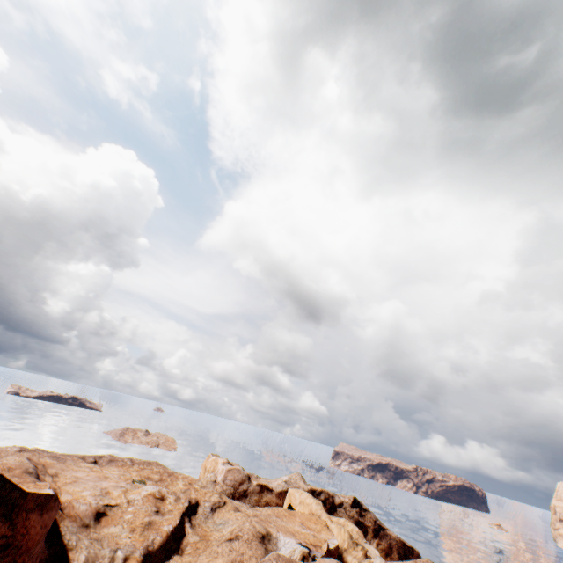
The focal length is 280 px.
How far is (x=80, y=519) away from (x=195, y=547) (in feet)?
37.2

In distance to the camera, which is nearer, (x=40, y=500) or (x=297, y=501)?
(x=40, y=500)

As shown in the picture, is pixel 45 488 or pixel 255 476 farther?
pixel 255 476

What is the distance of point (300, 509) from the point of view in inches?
2128

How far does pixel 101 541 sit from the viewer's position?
23922 mm

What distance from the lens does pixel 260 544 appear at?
90.7 feet

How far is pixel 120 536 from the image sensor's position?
25.5m

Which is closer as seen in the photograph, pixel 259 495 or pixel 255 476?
pixel 259 495

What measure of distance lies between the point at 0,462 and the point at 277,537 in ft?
96.7

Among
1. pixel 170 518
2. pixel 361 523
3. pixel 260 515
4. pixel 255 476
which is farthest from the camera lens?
pixel 255 476

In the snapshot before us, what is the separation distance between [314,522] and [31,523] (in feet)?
149

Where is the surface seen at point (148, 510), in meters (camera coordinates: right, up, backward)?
(-14.15, -24.33, -29.89)

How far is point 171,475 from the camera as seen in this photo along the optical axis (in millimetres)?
57906

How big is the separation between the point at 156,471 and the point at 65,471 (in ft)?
87.8

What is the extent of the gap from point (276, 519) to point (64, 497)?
30.1 metres

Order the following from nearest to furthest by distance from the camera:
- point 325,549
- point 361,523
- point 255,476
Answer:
1. point 325,549
2. point 361,523
3. point 255,476

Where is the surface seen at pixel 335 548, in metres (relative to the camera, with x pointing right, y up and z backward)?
(7.47, -36.87, -38.88)

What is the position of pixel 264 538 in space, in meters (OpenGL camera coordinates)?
(-1.75, -26.21, -28.67)

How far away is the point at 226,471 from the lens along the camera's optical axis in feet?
193

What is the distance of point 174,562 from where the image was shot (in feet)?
83.9

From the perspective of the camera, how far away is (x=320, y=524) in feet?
148

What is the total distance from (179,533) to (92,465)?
20129 mm

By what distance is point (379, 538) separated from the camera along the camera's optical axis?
2525 inches
